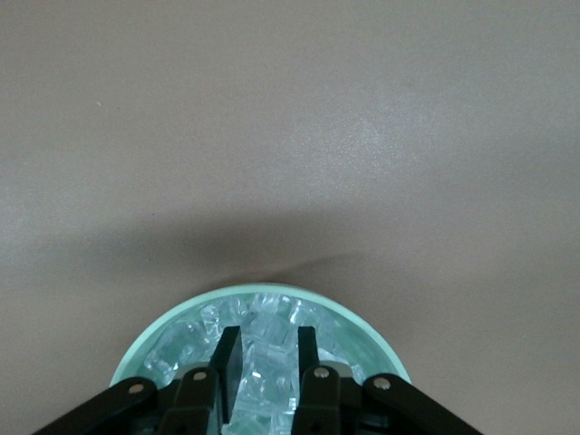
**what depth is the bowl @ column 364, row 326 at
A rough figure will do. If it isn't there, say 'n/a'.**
6 inches, roughly.

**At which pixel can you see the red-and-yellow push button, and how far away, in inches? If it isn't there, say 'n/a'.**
n/a

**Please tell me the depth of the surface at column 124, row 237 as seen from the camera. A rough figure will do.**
Approximately 8 inches.

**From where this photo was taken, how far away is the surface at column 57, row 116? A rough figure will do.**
Close to 7 inches.

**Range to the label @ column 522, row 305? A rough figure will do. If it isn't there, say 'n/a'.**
n/a

